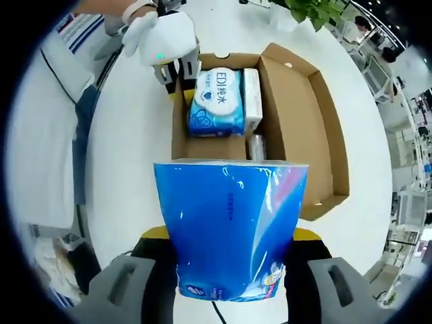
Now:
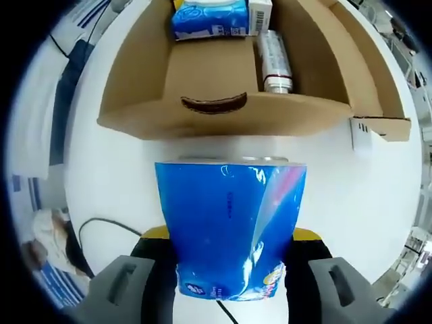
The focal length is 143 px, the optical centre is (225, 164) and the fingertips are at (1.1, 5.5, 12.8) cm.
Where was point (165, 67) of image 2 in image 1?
[183, 153]
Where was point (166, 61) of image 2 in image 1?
[183, 150]
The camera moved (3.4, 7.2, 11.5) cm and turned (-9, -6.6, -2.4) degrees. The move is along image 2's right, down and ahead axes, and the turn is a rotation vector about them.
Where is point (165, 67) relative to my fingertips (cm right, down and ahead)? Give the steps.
Match in image 1: (183, 153)
Lens distortion: too large to triangulate
Estimated depth ≈ 13.7 cm
Right of the camera ≈ -7.5 cm
Down from the camera ≈ -12.3 cm
From the fingertips = (right, down, depth) - fingertips = (-7.5, -12.3, 13.7) - (1.1, 5.5, 12.8) = (-8.6, -17.8, 0.9) cm
Between the fingers? no
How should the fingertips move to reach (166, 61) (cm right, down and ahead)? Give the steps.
Match in image 1: (183, 150)
Lens distortion: too large to triangulate
Estimated depth ≈ 13.5 cm
Right of the camera ≈ -7.5 cm
Down from the camera ≈ -13.2 cm
From the fingertips = (right, down, depth) - fingertips = (-7.5, -13.2, 13.5) - (1.1, 5.5, 12.8) = (-8.6, -18.7, 0.7) cm
Between the fingers? no
